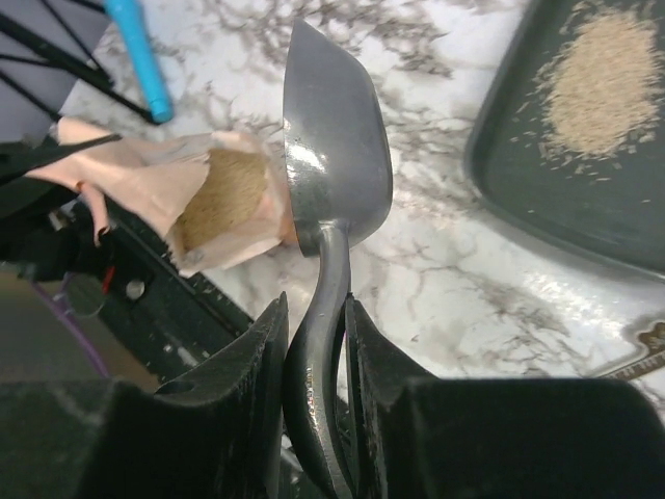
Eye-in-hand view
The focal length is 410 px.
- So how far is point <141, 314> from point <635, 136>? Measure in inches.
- 25.1 inches.
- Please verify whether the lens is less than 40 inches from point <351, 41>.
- Yes.
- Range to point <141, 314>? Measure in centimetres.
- 58.3 centimetres.
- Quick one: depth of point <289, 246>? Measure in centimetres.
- 51.9 centimetres.
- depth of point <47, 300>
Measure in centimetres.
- 63.4 centimetres.
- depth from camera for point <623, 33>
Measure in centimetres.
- 41.2 centimetres.
